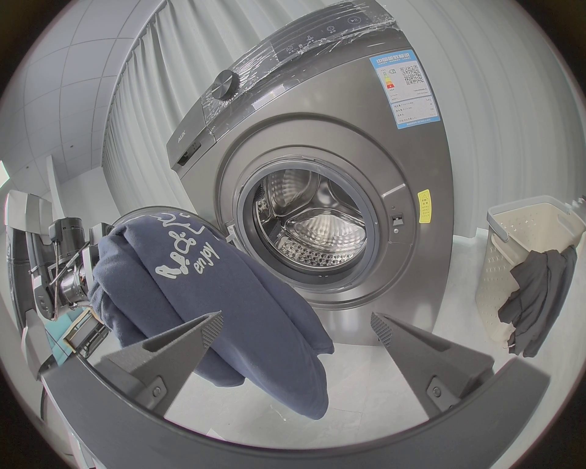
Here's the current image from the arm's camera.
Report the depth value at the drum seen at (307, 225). 66.9 cm
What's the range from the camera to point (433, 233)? 21.4 cm
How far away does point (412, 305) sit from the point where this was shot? 29.7 cm
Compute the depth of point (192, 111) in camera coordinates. 26.6 cm
